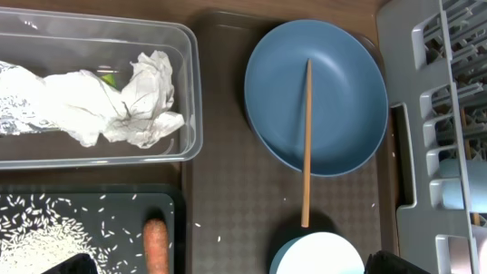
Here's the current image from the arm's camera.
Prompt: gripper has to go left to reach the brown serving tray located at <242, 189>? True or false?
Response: false

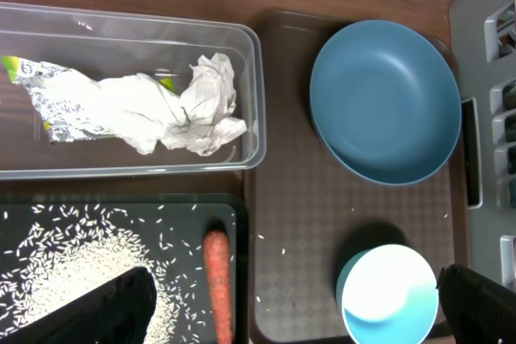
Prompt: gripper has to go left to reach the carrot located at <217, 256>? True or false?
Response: true

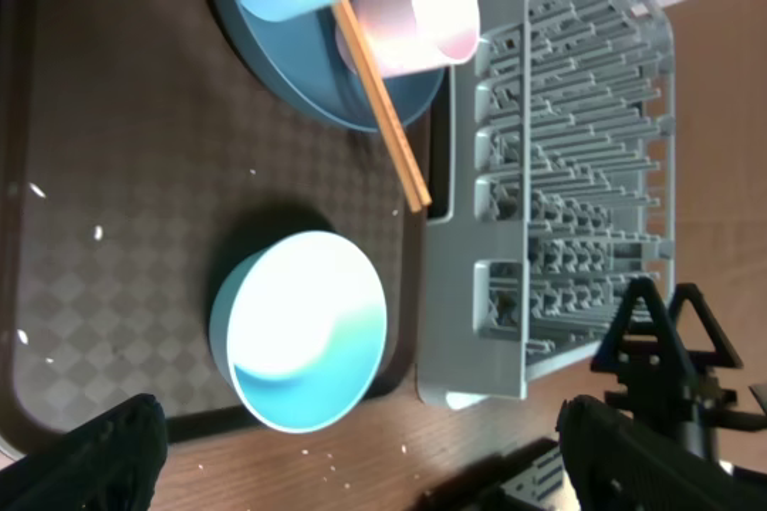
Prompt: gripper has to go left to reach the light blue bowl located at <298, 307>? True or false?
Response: true

